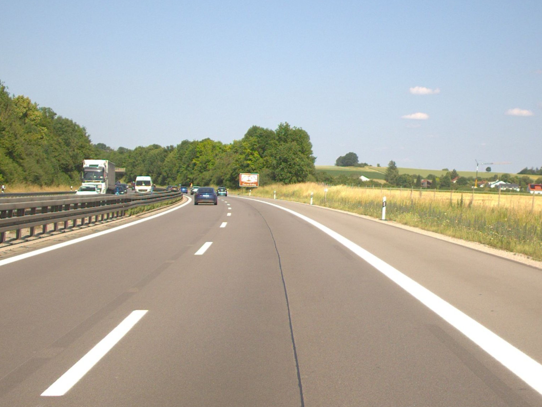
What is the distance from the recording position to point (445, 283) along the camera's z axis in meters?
18.5

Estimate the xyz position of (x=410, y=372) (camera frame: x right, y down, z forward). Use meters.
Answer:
(1.11, 1.34, 9.79)

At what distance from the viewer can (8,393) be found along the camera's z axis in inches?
352

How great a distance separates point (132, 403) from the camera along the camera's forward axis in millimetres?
8498

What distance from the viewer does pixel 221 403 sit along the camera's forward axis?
836cm

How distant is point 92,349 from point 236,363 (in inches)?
59.8

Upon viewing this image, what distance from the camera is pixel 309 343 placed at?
11.8 metres

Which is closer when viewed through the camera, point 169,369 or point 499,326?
point 169,369

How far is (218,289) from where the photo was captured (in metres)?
17.3

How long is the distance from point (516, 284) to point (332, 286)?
280 centimetres

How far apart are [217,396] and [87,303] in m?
6.98

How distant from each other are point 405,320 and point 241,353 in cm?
314

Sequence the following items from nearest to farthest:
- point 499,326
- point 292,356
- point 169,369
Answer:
point 169,369 < point 292,356 < point 499,326

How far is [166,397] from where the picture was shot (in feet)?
28.4

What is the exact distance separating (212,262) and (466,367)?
1339cm

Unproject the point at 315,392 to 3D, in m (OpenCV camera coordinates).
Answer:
(0.32, 1.35, 8.82)

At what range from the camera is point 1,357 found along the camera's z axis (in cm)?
1066

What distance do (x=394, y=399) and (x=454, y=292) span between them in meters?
8.48

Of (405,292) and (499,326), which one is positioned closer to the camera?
(499,326)

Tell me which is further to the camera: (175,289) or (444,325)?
(175,289)

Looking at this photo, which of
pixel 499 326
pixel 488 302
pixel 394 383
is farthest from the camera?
pixel 488 302

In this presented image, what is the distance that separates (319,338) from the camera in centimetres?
1211

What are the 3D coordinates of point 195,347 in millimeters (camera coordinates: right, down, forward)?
(-694, 1320, 11295)
